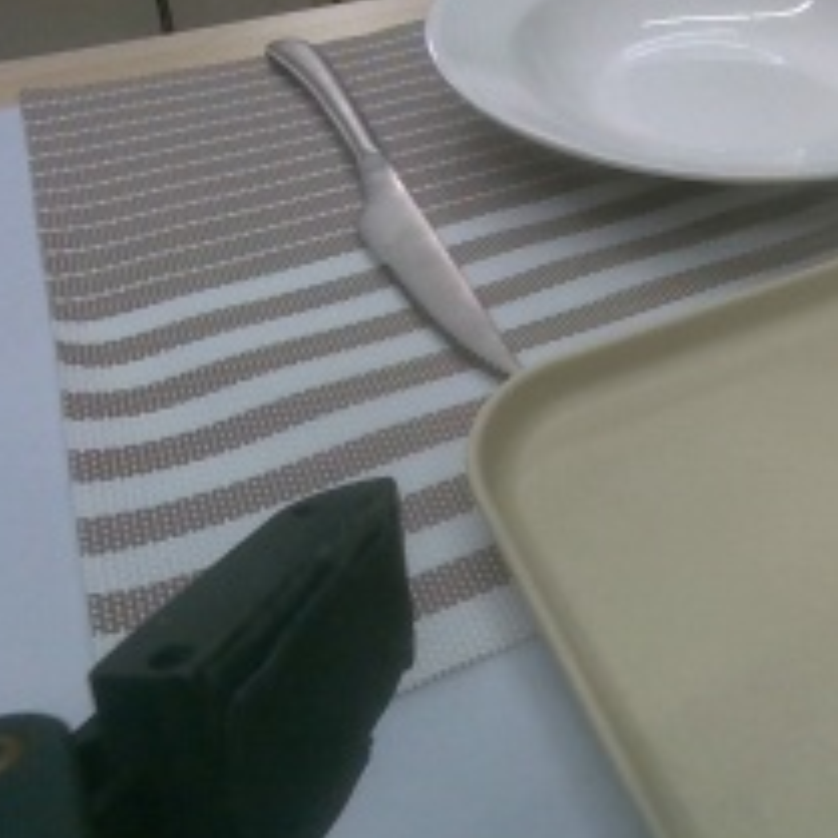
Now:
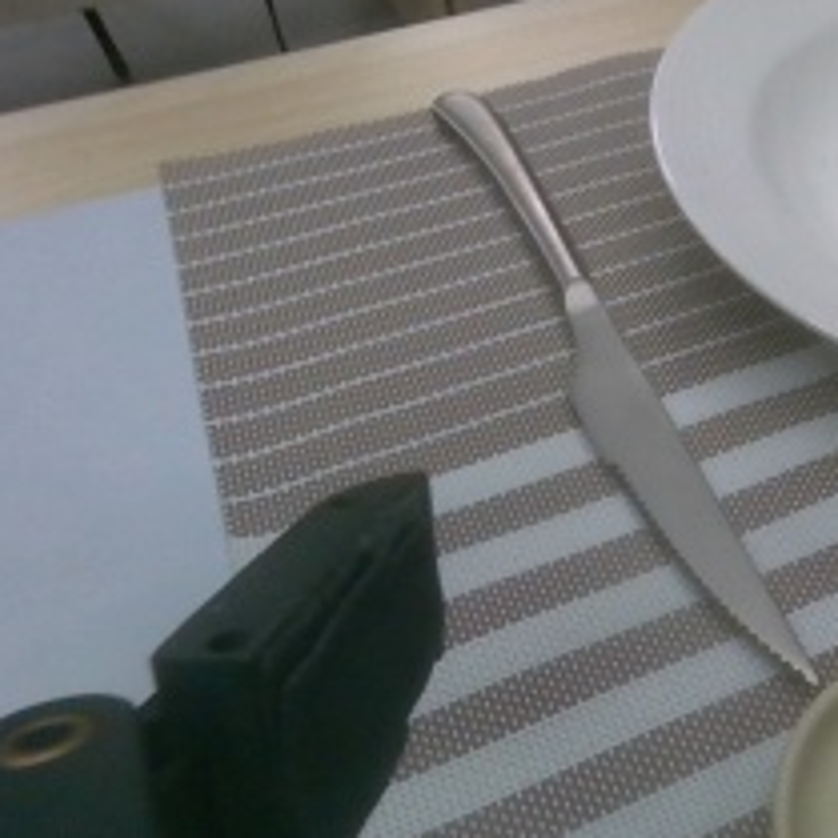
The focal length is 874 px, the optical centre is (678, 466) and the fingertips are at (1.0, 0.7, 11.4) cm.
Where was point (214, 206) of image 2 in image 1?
[67, 119]
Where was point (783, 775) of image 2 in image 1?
[474, 438]
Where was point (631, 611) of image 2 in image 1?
[388, 356]
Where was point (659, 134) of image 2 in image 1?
[431, 34]
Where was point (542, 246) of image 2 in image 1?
[347, 135]
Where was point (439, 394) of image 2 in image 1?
[248, 233]
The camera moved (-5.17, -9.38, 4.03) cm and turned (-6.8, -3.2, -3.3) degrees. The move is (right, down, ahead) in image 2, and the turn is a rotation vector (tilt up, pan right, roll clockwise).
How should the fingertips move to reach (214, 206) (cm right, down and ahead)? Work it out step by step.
Same point in image 1: (67, 119)
Lens distortion: small
Corrected for the turn = (67, 119) rotated by (6.8, 3.2, 3.3) degrees = (129, -27)
Parallax in y = -27 - 206 = -233 px
Pixels from centre = -27 - 466 = -493 px
Depth = (focal length * move down - pixels from centre * move ahead) / parallax = (874 * (-9.38) - (-493) * 4.03) / (-233) = (-8198.12 - (-1986.79)) / (-233) = -6211.33 / (-233) = 26.7 cm
Right of the camera = (x - centre x) * depth / focal length = (214 - 678) * 26.7 / 874 = -14.2 cm
Down from the camera = (y - centre y) * depth / focal length = (206 - 466) * 26.7 / 874 = -7.9 cm
Offset = (right, down, depth) - fingertips = (-14.2, -7.9, 26.7) - (1.0, 0.7, 11.4) = (-15.2, -8.6, 15.3) cm
Between the fingers? no
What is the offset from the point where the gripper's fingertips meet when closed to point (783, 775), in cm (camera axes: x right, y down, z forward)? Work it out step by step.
Same point in image 1: (474, 438)
Lens distortion: small
Corrected for the turn = (474, 438) rotated by (6.8, 3.2, 3.3) degrees = (528, 324)
Parallax in y = 324 - 775 = -451 px
Pixels from centre = 324 - 466 = -142 px
Depth = (focal length * move down - pixels from centre * move ahead) / parallax = (874 * (-9.38) - (-142) * 4.03) / (-451) = (-8198.12 - (-572.26)) / (-451) = -7625.86 / (-451) = 16.9 cm
Right of the camera = (x - centre x) * depth / focal length = (783 - 678) * 16.9 / 874 = 2.0 cm
Down from the camera = (y - centre y) * depth / focal length = (775 - 466) * 16.9 / 874 = 6.0 cm
Offset = (right, down, depth) - fingertips = (2.0, 6.0, 16.9) - (1.0, 0.7, 11.4) = (1.0, 5.3, 5.5) cm
Between the fingers? no
